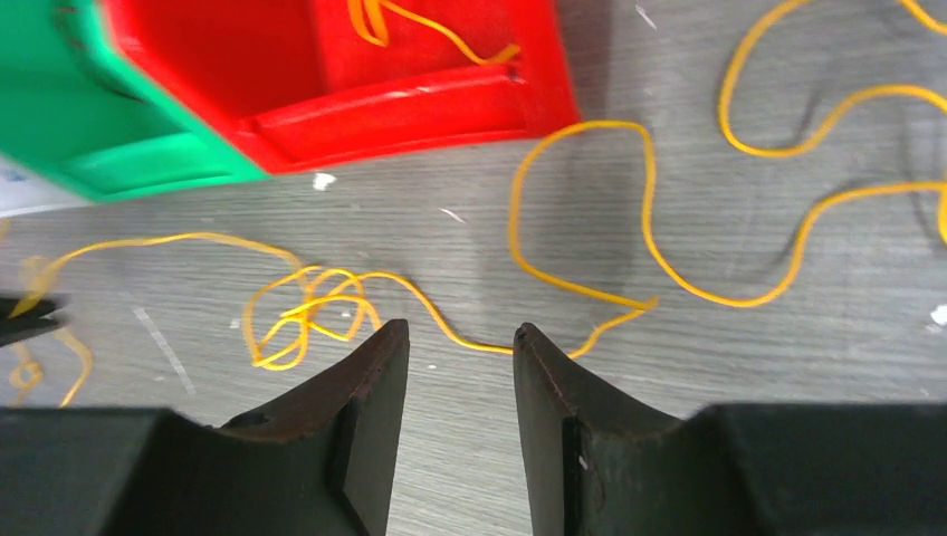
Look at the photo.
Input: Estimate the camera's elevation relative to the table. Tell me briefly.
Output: The lens's height over the table is 17 cm.
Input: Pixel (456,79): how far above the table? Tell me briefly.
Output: Measured up from the table, pixel (456,79) is at 5 cm.
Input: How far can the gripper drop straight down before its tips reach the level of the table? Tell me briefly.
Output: The tool tip's height over the table is 5 cm.
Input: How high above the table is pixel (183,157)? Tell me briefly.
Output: Pixel (183,157) is 4 cm above the table.
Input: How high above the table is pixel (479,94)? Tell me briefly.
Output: Relative to the table, the height of pixel (479,94) is 4 cm.
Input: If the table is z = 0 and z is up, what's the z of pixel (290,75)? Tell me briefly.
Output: Relative to the table, the height of pixel (290,75) is 2 cm.
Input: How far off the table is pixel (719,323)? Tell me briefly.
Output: Measured up from the table, pixel (719,323) is at 0 cm.
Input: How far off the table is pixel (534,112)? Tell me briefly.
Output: Relative to the table, the height of pixel (534,112) is 4 cm.
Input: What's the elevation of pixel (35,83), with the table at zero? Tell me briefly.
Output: Measured up from the table, pixel (35,83) is at 5 cm.
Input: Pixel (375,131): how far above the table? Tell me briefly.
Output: Relative to the table, the height of pixel (375,131) is 4 cm.
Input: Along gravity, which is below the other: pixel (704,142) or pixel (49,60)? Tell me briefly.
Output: The one that's lower is pixel (704,142).
